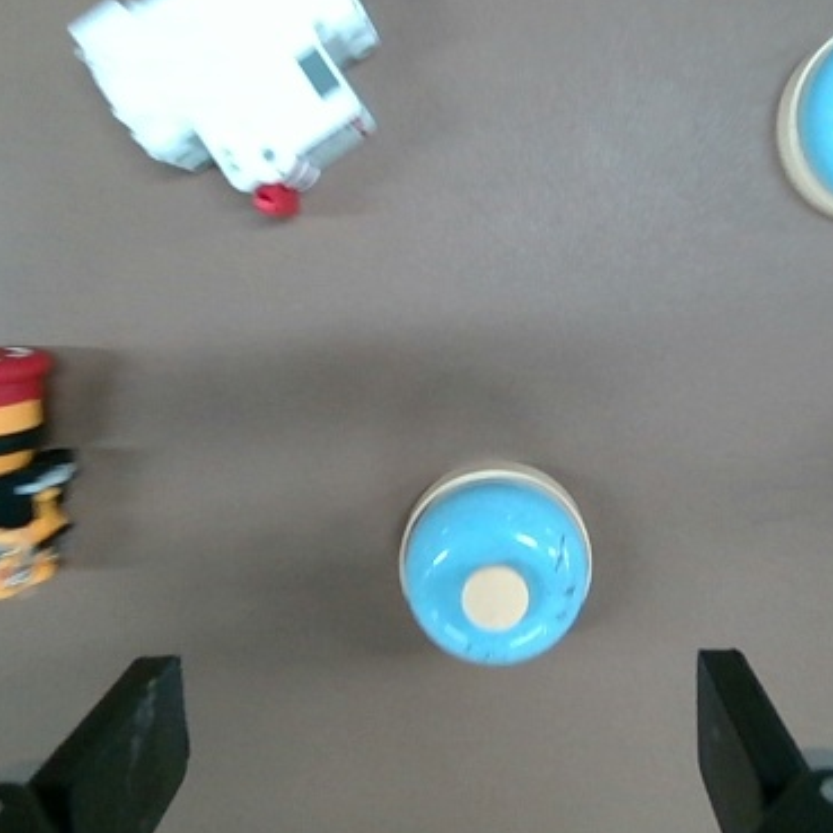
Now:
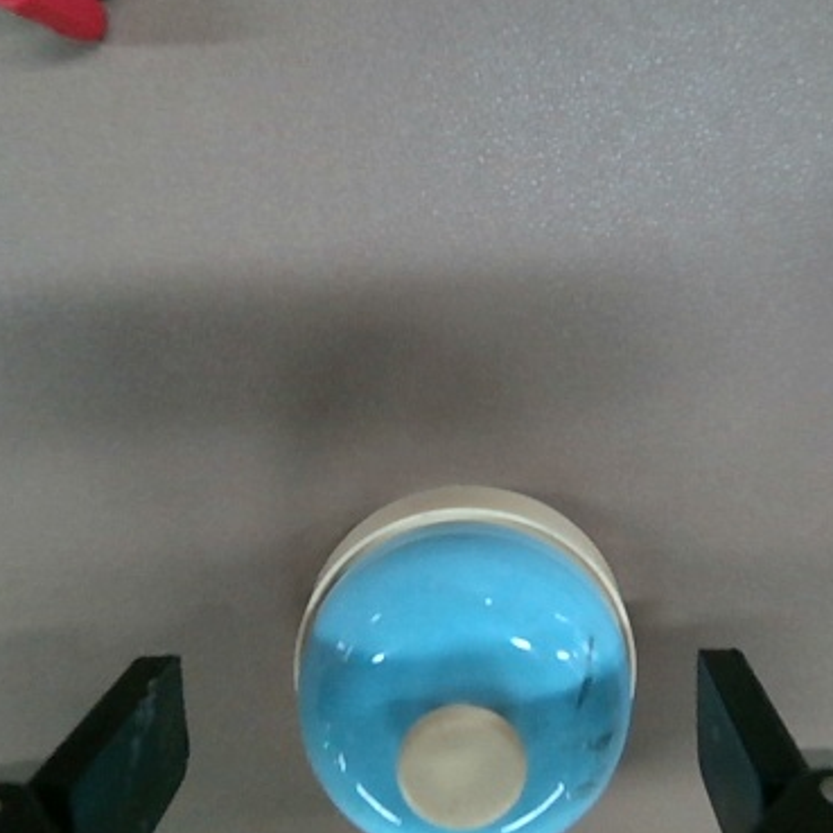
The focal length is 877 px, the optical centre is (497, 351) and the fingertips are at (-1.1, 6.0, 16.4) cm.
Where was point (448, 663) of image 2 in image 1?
[487, 548]
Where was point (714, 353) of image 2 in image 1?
[635, 383]
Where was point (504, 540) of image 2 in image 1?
[517, 487]
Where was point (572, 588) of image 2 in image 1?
[554, 512]
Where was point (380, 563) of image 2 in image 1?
[448, 501]
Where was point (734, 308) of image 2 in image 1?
[647, 358]
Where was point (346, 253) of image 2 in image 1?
[428, 326]
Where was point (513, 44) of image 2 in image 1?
[521, 213]
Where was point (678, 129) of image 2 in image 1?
[613, 259]
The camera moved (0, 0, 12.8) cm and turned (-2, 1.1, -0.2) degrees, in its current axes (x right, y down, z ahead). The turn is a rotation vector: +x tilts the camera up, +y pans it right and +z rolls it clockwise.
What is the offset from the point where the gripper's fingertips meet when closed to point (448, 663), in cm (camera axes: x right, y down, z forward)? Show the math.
Match in image 1: (487, 548)
Lens distortion: small
Corrected for the turn = (487, 548) rotated by (2, -1.1, 0.2) degrees = (470, 516)
Parallax in y = 516 - 663 = -147 px
Pixels from centre = 516 - 351 = 165 px
Depth = (focal length · move down - pixels from centre · move ahead) / parallax = (877 · 0 - 165 · 12.8) / (-147) = (0 - 2112) / (-147) = -2112 / (-147) = 14.4 cm
Right of the camera = (x - centre x) · depth / focal length = (448 - 497) · 14.4 / 877 = -0.8 cm
Down from the camera = (y - centre y) · depth / focal length = (663 - 351) · 14.4 / 877 = 5.1 cm
Offset = (right, down, depth) - fingertips = (-0.8, 5.1, 14.4) - (-1.1, 6.0, 16.4) = (0.3, -0.9, -2.0) cm
Between the fingers? maybe
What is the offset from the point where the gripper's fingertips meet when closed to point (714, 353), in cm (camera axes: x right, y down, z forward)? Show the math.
Match in image 1: (635, 383)
Lens distortion: small
Corrected for the turn = (635, 383) rotated by (2, -1.1, 0.2) degrees = (618, 353)
Parallax in x = 618 - 714 = -96 px
Pixels from centre = 618 - 497 = 121 px
Depth = (focal length · move right - pixels from centre · move ahead) / parallax = (877 · 0 - 121 · 12.8) / (-96) = (0 - 1548.8) / (-96) = -1548.8 / (-96) = 16.1 cm
Right of the camera = (x - centre x) · depth / focal length = (714 - 497) · 16.1 / 877 = 4.0 cm
Down from the camera = (y - centre y) · depth / focal length = (353 - 351) · 16.1 / 877 = 0.0 cm
Offset = (right, down, depth) - fingertips = (4.0, 0.0, 16.1) - (-1.1, 6.0, 16.4) = (5.1, -6.0, -0.3) cm
Between the fingers? no
